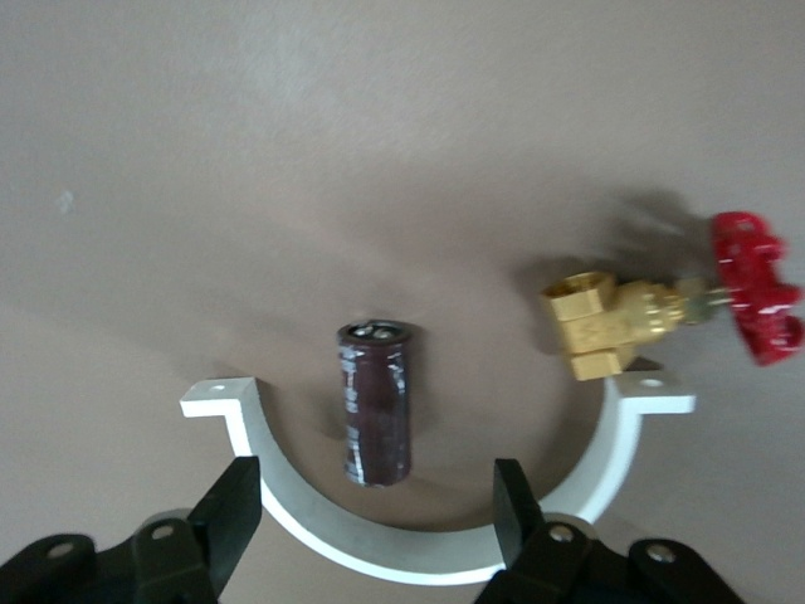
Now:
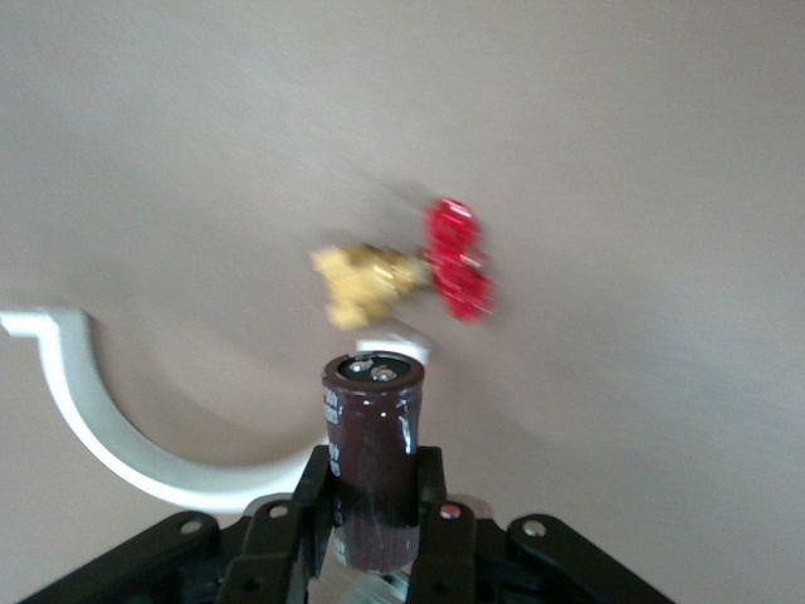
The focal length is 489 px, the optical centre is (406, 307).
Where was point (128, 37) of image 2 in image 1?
[283, 45]
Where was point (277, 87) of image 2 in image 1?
[476, 86]
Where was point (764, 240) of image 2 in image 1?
out of view
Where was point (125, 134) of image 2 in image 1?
[286, 166]
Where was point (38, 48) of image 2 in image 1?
[176, 76]
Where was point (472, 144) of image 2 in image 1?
[740, 130]
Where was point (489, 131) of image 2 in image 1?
[766, 110]
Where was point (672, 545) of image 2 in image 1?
out of view
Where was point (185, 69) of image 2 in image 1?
[356, 77]
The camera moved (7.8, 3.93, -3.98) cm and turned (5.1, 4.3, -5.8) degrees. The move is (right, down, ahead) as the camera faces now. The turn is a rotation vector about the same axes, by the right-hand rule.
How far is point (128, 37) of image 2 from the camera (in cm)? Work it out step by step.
In image 1: (283, 45)
Lens distortion: small
With the camera's turn undone = (283, 45) rotated by (-5.1, -4.3, 5.8) degrees = (274, 82)
Shift in x = 274 - 128 = 146 px
Pixels from centre = 274 - 406 = -132 px
Depth = (focal length * move right - pixels from centre * move ahead) / shift = (489 * 7.8 - (-132) * (-3.98)) / 146 = (3814.2 - 525.36) / 146 = 3288.84 / 146 = 22.5 cm
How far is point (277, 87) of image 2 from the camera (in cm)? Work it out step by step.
In image 1: (476, 86)
Lens distortion: small
With the camera's turn undone = (476, 86) rotated by (-5.1, -4.3, 5.8) degrees = (456, 144)
Shift in x = 456 - 277 = 179 px
Pixels from centre = 456 - 406 = 50 px
Depth = (focal length * move right - pixels from centre * move ahead) / shift = (489 * 7.8 - 50 * (-3.98)) / 179 = (3814.2 - (-199)) / 179 = 4013.2 / 179 = 22.4 cm
